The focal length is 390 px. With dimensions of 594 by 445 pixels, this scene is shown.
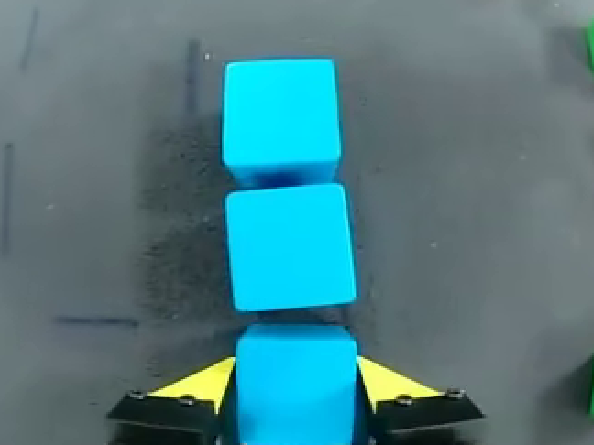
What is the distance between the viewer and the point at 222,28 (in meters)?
0.13

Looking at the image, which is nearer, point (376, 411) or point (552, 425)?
point (376, 411)

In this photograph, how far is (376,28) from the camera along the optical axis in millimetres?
131

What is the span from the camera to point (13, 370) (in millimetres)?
116

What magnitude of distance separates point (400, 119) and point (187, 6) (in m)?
0.10

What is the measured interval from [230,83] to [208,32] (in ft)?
0.17

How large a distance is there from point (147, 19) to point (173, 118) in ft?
0.16

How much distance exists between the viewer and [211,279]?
12.1cm

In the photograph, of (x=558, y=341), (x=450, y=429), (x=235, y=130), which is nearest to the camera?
(x=450, y=429)

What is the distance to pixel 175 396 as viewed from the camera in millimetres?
82

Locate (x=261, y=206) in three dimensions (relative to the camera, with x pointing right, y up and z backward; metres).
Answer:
(-0.009, 0.004, -0.095)

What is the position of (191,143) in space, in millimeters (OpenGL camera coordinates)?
(-36, 27, -126)

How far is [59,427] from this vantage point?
0.373ft

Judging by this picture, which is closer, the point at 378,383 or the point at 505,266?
the point at 378,383

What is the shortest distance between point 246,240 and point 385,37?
95 mm

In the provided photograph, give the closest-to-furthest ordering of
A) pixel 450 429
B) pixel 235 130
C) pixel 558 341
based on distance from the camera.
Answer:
pixel 450 429
pixel 235 130
pixel 558 341

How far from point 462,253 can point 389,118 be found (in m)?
0.05

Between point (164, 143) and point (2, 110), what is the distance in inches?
3.39

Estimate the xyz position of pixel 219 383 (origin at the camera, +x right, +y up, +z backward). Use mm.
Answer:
(-19, -40, -89)

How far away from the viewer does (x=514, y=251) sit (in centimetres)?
12.2

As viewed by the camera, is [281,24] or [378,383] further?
[281,24]

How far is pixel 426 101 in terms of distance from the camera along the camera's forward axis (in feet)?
0.42

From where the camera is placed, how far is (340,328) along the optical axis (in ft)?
0.34
